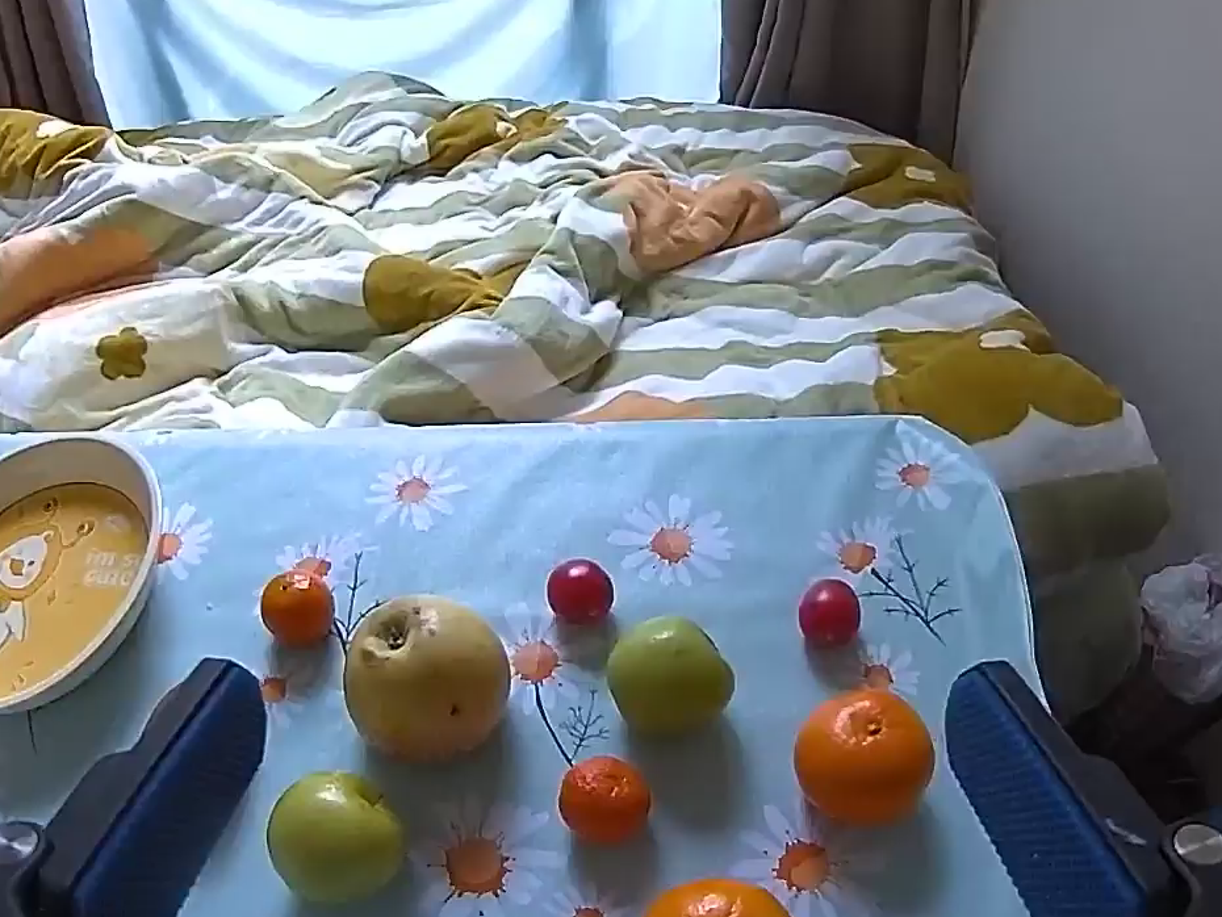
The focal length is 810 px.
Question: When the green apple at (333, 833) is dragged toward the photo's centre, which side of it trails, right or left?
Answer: left

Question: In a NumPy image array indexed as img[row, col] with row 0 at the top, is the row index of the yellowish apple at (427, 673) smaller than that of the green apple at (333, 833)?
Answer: yes

